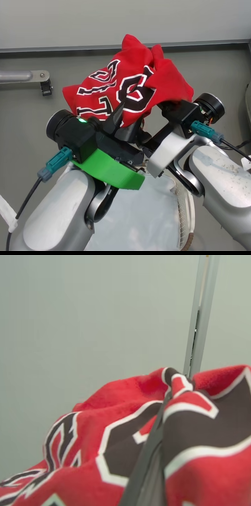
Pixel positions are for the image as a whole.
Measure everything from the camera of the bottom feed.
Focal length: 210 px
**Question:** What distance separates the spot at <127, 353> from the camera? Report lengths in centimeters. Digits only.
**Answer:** 64.9

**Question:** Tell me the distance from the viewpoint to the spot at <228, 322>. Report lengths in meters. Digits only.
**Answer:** 0.775

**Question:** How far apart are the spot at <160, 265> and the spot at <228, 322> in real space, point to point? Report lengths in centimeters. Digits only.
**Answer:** 35.7

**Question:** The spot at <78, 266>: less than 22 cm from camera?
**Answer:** No

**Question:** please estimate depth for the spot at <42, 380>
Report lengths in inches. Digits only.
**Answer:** 22.7

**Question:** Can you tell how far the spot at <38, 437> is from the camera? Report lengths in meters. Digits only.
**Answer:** 0.611

